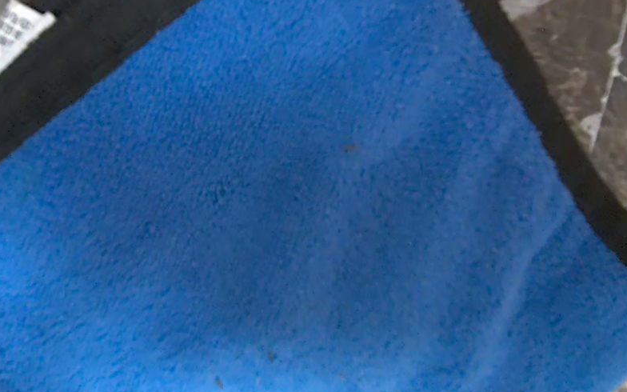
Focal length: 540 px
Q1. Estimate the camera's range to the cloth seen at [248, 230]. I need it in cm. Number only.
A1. 11.8

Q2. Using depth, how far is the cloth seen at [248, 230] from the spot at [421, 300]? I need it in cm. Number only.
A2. 4.3

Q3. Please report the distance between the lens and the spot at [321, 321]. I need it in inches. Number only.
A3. 5.0

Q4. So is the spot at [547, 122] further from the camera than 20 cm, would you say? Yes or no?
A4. no

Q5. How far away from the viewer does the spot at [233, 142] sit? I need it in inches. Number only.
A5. 4.4

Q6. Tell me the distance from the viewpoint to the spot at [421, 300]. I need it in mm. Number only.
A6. 132

